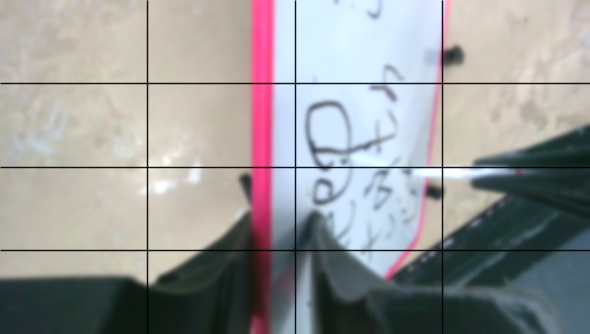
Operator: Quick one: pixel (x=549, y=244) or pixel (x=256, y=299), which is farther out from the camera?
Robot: pixel (x=549, y=244)
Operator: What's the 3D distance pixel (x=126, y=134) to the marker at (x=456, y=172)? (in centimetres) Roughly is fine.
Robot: 31
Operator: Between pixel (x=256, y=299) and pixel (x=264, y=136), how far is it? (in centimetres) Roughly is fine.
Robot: 7
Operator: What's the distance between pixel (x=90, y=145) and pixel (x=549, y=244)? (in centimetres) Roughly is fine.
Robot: 58
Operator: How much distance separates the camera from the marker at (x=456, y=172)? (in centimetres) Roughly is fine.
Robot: 25
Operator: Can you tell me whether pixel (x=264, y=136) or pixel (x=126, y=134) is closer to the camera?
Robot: pixel (x=264, y=136)
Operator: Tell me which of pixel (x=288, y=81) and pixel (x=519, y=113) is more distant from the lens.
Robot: pixel (x=519, y=113)
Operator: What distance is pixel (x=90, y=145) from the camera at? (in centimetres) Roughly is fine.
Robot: 29
